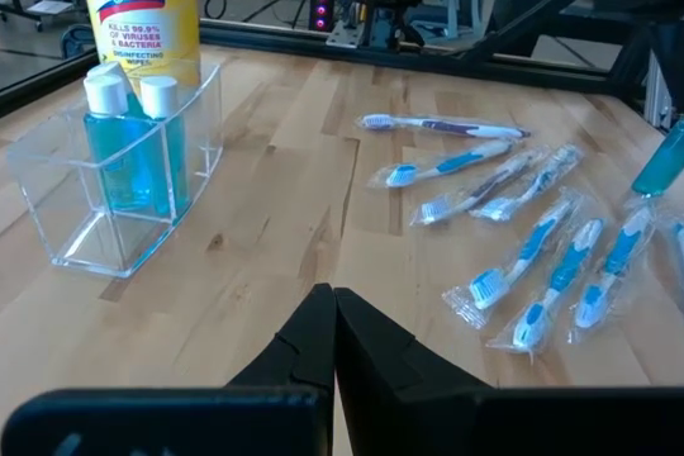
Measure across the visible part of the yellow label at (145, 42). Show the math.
Actual size: about 10.0 cm
Edges: (96, 42), (198, 42)
Size in pixels = 198 - 96 = 102 px
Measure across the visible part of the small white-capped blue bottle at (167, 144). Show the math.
Actual size: about 9.5 cm
Edges: (157, 76), (178, 217)
Size in pixels = sqrt((178 - 157)^2 + (217 - 76)^2) = 143 px
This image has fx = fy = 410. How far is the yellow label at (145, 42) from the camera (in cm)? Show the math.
Depth = focal length * actual size / size in pixels = 410 * 10.0 / 102 = 40.2 cm
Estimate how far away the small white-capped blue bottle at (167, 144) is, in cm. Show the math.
Depth = focal length * actual size / size in pixels = 410 * 9.5 / 143 = 27.2 cm
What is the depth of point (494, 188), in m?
0.358
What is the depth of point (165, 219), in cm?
29.1
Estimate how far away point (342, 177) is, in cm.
36.0
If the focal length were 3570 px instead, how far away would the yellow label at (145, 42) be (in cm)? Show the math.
Depth = focal length * actual size / size in pixels = 3570 * 10.0 / 102 = 350.0 cm
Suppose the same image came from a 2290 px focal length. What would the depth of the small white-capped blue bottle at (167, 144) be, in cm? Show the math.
Depth = focal length * actual size / size in pixels = 2290 * 9.5 / 143 = 152.1 cm
